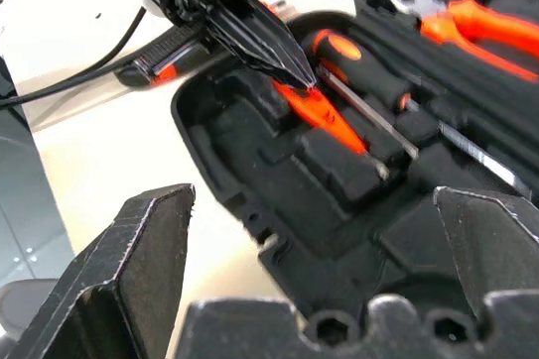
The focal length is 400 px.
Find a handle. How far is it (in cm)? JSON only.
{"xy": [343, 58], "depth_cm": 24.8}
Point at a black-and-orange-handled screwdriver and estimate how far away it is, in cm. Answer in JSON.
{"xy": [310, 103], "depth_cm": 23.4}
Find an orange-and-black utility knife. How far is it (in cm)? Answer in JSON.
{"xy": [458, 23], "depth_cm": 24.7}
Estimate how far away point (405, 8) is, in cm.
26.4
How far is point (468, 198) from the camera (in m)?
0.09
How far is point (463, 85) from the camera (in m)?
0.21
